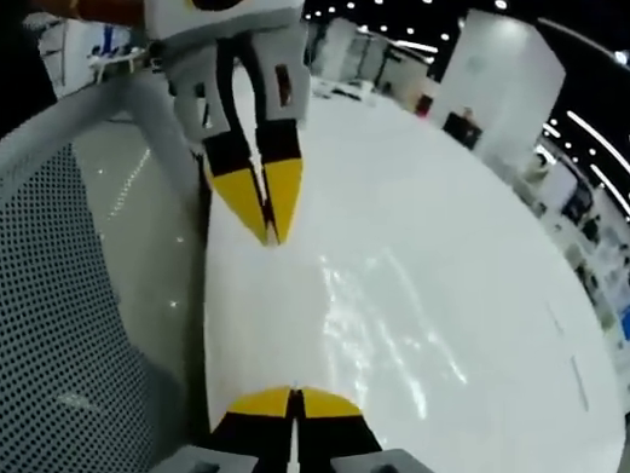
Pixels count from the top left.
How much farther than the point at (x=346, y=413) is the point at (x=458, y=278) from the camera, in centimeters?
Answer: 21.9 cm
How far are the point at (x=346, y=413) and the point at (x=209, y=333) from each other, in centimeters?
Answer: 12.2 cm
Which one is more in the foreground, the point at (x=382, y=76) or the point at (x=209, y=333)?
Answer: The point at (x=209, y=333)
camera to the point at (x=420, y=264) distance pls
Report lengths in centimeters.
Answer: 28.9 cm
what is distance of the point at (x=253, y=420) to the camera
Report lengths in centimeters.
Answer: 6.5 cm
